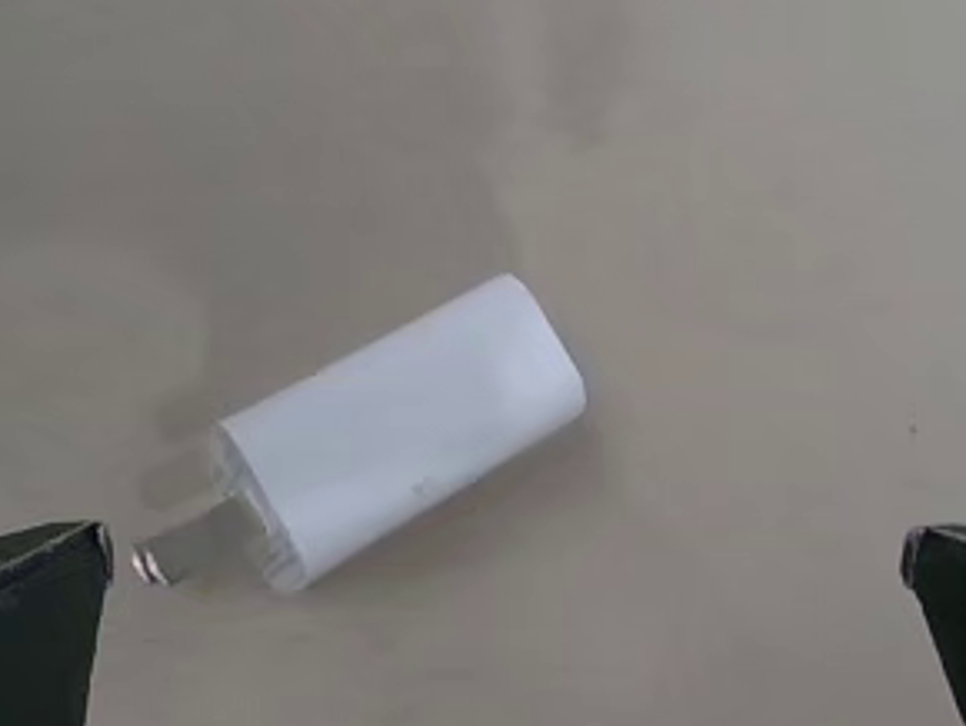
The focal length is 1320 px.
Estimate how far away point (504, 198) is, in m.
0.207
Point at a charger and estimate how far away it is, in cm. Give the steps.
Pixel: (394, 434)
Edges: (145, 576), (551, 327)
Size in pixels = sqrt((551 - 145)**2 + (576 - 327)**2) = 476 px
Physical size ~ 6.6 cm
Depth = focal length * physical size / size in pixels = 1320 * 6.6 / 476 = 18.3 cm
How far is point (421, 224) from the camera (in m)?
0.204
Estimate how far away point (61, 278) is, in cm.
19.0
